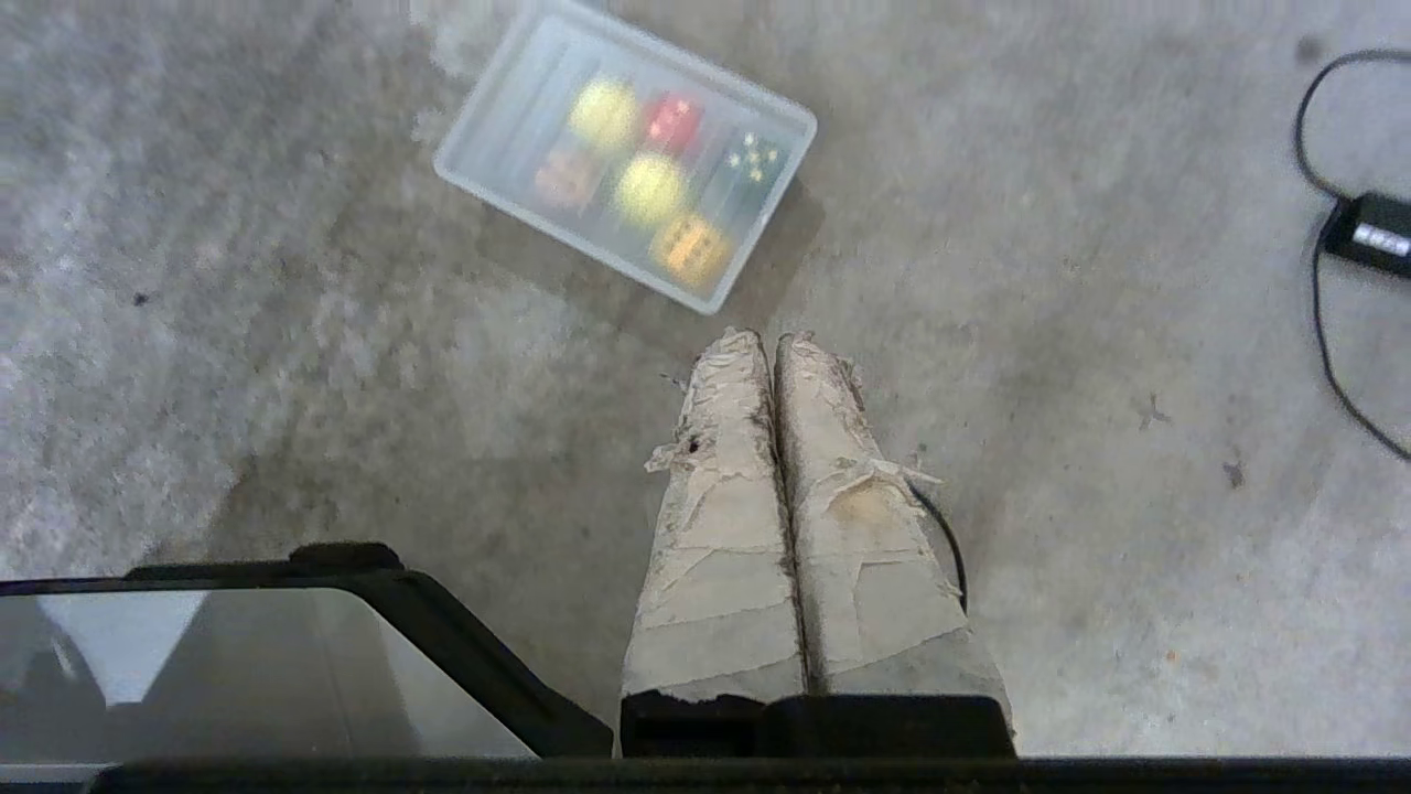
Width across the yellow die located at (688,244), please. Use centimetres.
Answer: 5.6 cm.
